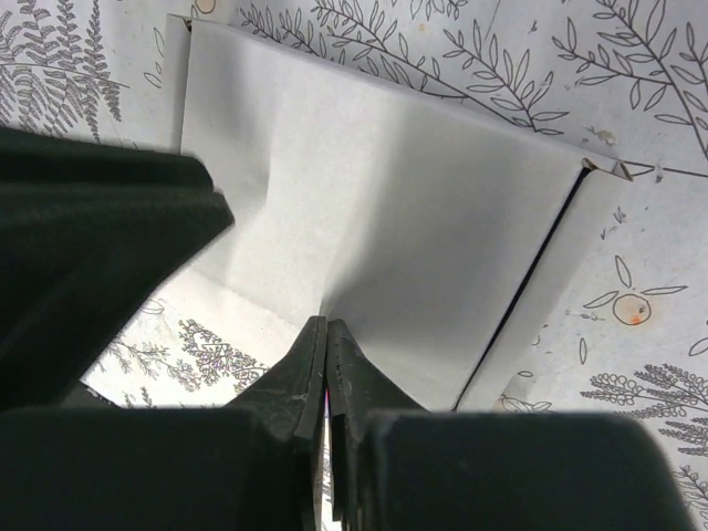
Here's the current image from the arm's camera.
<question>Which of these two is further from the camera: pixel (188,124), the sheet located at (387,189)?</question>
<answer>pixel (188,124)</answer>
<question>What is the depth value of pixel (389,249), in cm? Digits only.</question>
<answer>13.5</answer>
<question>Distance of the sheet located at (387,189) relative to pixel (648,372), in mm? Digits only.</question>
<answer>91</answer>
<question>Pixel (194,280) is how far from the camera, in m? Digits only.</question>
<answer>0.184</answer>
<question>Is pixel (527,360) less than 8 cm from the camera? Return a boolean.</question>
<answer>False</answer>
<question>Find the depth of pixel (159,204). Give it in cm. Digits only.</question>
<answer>11.0</answer>
